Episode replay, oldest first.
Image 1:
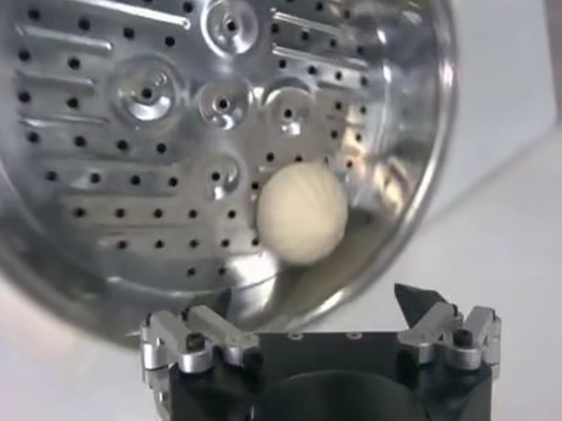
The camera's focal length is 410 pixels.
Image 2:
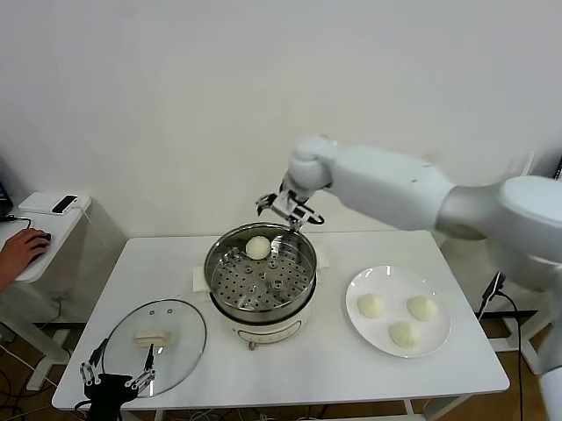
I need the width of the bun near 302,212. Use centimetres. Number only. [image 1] 6.8
